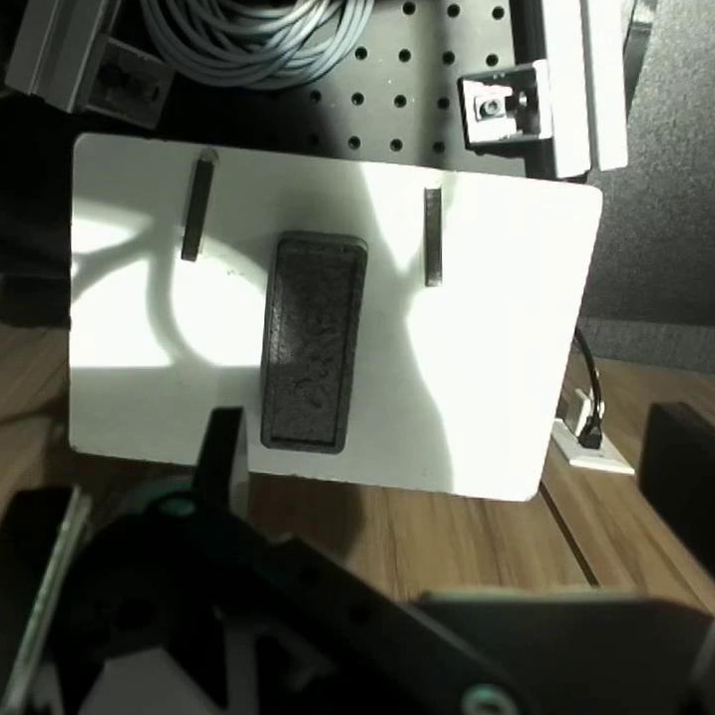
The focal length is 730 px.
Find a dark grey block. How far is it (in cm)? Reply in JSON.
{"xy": [313, 345], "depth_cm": 43.0}
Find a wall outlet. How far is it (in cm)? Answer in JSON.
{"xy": [593, 459], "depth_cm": 96.3}
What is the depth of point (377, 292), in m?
0.434
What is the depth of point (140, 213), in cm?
43.5
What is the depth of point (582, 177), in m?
0.449
